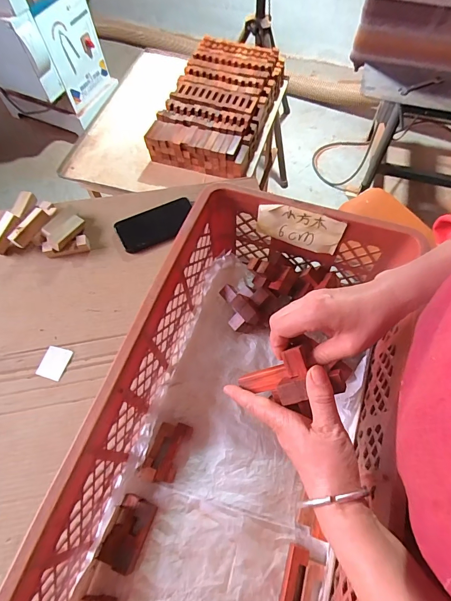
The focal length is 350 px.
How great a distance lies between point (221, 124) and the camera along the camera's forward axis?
41.90 inches

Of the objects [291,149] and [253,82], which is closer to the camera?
[253,82]

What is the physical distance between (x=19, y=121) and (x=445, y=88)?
7.135 feet

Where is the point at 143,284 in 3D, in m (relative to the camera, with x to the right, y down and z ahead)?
(-0.152, -0.028, 0.660)

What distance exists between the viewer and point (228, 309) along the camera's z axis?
23.70 inches

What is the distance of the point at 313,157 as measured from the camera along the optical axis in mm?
1939

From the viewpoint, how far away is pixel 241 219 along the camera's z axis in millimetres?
556

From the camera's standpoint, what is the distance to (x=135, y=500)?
1.500 feet

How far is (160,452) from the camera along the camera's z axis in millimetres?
488

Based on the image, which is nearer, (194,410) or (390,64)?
(194,410)

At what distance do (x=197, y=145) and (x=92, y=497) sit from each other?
92.4cm

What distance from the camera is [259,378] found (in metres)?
0.396

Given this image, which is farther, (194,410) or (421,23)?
(421,23)

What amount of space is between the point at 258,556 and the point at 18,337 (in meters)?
0.515

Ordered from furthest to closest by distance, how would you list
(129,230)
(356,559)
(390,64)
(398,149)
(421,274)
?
(398,149), (390,64), (129,230), (421,274), (356,559)

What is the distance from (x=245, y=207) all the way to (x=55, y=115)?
6.207ft

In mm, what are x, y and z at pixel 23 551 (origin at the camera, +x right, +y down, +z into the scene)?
(-184, 231, 314)

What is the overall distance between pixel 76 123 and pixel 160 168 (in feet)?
3.861

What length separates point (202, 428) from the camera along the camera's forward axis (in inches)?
20.42

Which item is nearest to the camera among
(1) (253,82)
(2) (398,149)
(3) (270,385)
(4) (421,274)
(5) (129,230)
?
(4) (421,274)

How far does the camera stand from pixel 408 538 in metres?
0.293

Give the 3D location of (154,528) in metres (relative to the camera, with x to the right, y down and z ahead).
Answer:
(-0.095, 0.307, 0.455)

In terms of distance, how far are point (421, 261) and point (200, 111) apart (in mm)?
958
